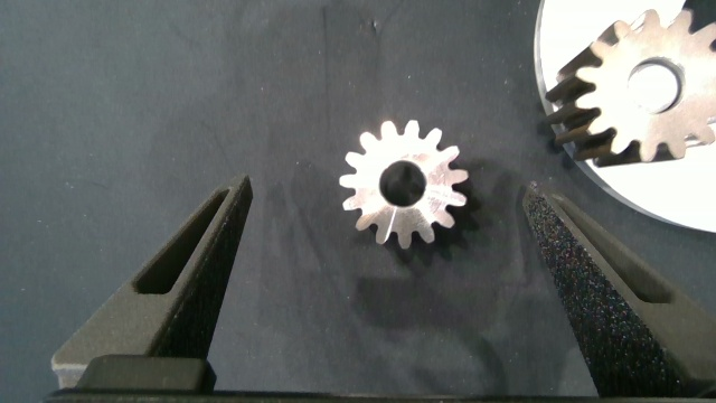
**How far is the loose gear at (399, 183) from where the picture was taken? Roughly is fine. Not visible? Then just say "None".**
About 144 mm

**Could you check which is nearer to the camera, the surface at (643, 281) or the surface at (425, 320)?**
The surface at (643, 281)

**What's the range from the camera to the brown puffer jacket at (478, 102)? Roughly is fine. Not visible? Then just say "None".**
None

